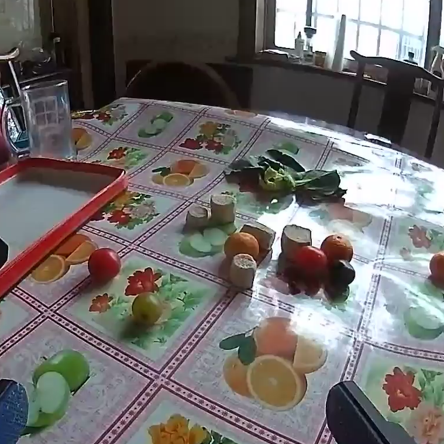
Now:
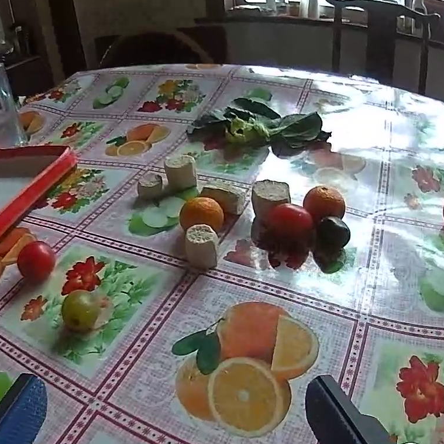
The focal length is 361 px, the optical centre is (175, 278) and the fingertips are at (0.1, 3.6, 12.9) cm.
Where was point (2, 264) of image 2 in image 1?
[66, 263]
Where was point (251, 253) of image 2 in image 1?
[278, 280]
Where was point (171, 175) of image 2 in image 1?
[216, 210]
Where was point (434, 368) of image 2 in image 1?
[411, 377]
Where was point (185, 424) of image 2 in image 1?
[230, 399]
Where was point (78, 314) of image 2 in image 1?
[148, 311]
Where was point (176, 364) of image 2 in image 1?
[222, 356]
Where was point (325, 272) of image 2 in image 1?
[334, 301]
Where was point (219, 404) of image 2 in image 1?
[255, 386]
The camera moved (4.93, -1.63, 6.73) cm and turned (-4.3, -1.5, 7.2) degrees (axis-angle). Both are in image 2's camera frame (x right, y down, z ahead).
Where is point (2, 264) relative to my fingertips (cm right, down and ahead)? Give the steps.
Same point in image 1: (66, 263)
Lens distortion: too large to triangulate
Depth by eye ≈ 29.8 cm
Right of the camera ≈ -15.6 cm
Down from the camera ≈ -1.2 cm
Offset = (right, down, depth) - fingertips = (-15.6, -1.2, 29.8) - (0.1, 3.6, 12.9) = (-15.7, -4.8, 16.9) cm
Between the fingers? no
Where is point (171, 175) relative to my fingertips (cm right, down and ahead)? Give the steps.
Same point in image 1: (216, 210)
Lens distortion: small
With the camera's turn undone = (216, 210) rotated by (4.3, 1.5, -7.2) degrees = (216, 176)
Disparity in x = 216 - 171 = 45 px
Pixels from centre = 216 - 175 = 41 px
Depth = (focal length × move right - pixels from centre × move ahead) / disparity = (361 × 4.93 - 41 × 6.73) / 45 = (1779.73 - 275.93) / 45 = 1503.8 / 45 = 33.4 cm
Right of the camera ≈ -0.3 cm
Down from the camera ≈ -9.7 cm
Offset = (right, down, depth) - fingertips = (-0.3, -9.7, 33.4) - (0.1, 3.6, 12.9) = (-0.4, -13.3, 20.5) cm
Between the fingers? no
